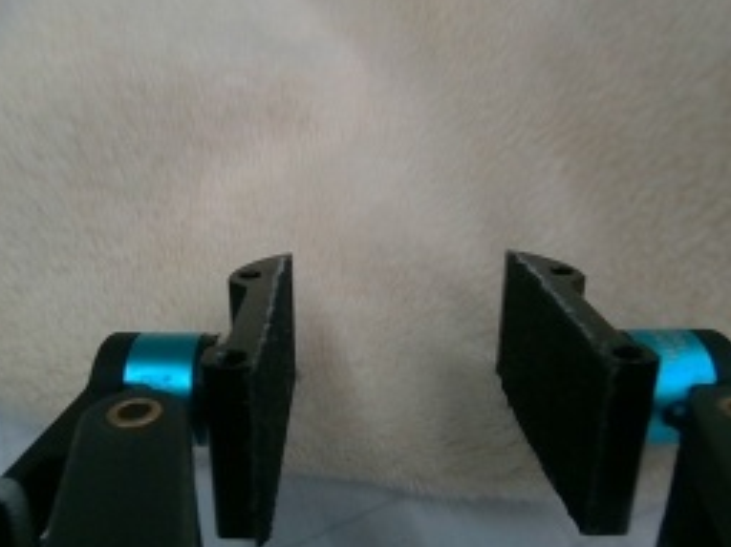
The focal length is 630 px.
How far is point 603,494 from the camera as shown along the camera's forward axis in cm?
7.3

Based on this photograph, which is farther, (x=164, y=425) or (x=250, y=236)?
(x=250, y=236)

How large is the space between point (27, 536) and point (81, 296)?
0.244 ft

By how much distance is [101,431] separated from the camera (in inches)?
2.54

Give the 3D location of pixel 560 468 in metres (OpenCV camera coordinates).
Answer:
(0.026, 0.026, 0.083)

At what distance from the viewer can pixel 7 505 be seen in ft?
0.196

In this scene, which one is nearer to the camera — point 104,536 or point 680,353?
point 104,536

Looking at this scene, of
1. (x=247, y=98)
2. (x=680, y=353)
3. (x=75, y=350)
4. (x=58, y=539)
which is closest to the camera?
(x=58, y=539)

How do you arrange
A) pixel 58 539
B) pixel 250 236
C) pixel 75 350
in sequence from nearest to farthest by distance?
1. pixel 58 539
2. pixel 75 350
3. pixel 250 236

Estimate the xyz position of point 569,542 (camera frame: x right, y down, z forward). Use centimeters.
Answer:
(3.4, 4.5, 10.5)

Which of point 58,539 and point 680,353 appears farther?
point 680,353

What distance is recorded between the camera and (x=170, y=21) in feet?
0.559

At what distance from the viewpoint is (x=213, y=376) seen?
7.1cm

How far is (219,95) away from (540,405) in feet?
0.382

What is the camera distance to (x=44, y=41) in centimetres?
16.3

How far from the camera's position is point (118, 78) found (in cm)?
15.8

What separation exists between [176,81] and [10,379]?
0.285ft

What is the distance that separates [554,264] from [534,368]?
17 mm

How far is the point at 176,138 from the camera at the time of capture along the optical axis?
158 mm

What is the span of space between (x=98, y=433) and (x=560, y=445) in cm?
5.7

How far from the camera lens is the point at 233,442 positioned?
0.072m

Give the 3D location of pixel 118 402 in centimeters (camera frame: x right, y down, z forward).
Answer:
(-2.8, 1.5, 6.9)

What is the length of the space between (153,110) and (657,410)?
0.135 m
